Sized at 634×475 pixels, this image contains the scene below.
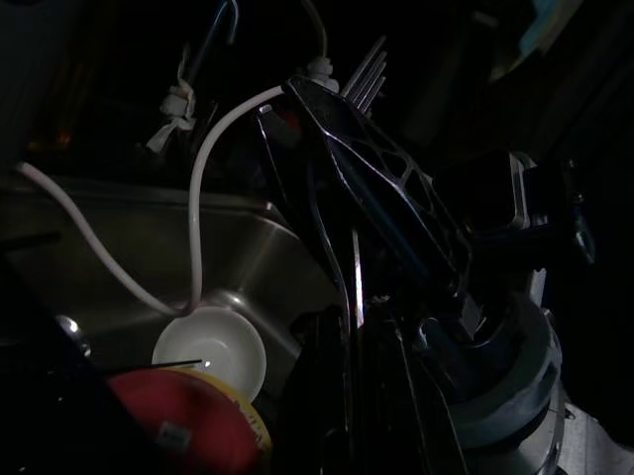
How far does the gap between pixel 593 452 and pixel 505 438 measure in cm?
4.0

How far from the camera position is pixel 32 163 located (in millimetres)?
379

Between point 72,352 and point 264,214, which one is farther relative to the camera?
point 264,214

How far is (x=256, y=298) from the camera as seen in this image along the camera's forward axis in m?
0.70

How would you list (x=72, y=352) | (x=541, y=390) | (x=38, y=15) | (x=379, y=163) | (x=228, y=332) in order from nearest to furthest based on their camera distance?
(x=379, y=163)
(x=541, y=390)
(x=72, y=352)
(x=38, y=15)
(x=228, y=332)

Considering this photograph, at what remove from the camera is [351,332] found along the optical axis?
9.5 centimetres

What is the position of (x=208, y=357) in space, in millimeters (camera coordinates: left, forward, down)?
(153, 541, 165)

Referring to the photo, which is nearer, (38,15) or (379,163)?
(379,163)

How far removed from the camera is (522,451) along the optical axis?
5.36 inches

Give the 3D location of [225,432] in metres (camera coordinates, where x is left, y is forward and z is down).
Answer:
(0.104, 0.431, 0.214)

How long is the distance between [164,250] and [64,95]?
22.9 centimetres

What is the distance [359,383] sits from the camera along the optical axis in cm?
8.0

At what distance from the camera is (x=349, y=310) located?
0.324 feet

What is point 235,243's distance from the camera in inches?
25.69

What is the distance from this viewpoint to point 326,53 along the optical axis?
0.56 meters

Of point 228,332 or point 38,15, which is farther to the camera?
point 228,332

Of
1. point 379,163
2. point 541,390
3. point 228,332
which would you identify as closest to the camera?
point 379,163

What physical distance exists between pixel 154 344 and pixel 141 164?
0.794ft

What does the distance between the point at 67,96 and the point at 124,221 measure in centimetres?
14.8

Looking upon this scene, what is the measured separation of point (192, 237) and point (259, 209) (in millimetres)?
324

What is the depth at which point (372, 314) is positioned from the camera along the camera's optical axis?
96 mm

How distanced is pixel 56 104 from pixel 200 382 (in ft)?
1.11

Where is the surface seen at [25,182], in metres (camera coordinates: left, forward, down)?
(0.273, 0.364, -0.050)
